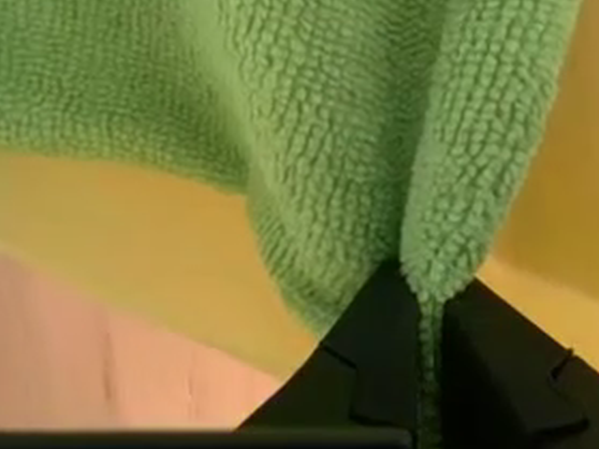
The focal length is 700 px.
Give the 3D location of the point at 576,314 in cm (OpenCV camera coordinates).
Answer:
(6.2, 2.0, 15.2)

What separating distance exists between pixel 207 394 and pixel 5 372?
2.22 inches

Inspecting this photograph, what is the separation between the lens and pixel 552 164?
0.14 metres

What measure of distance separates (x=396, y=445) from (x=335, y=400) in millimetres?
27

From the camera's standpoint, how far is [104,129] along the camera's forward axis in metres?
0.15

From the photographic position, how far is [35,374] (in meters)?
0.19

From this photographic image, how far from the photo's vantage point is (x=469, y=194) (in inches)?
3.77

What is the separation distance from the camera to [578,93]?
141 millimetres

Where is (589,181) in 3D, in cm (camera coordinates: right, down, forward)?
(6.3, -0.9, 14.5)

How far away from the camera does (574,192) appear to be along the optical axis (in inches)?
5.74

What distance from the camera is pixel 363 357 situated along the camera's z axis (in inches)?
2.83

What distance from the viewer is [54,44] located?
0.14 metres

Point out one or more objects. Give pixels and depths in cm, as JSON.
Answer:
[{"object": "green towel", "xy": [434, 248], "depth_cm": 9.8}]

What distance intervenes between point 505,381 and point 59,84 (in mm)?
114
